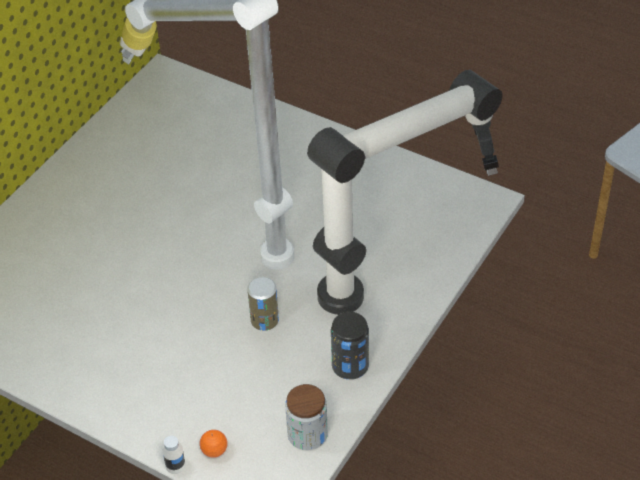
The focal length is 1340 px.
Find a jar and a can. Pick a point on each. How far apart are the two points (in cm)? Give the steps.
Jar: at (306, 417), depth ≈ 279.4 cm
Can: at (263, 303), depth ≈ 303.1 cm
Gap across the image ≈ 24.7 cm
Depth gap = 303.1 - 279.4 = 23.7 cm
Total distance = √(gap across the image² + depth gap²) = √(24.7² + 23.7²) = 34.2 cm
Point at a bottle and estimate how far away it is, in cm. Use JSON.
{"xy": [173, 455], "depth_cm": 280.6}
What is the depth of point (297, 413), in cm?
279.2
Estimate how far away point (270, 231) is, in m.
3.159
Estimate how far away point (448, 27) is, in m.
5.188
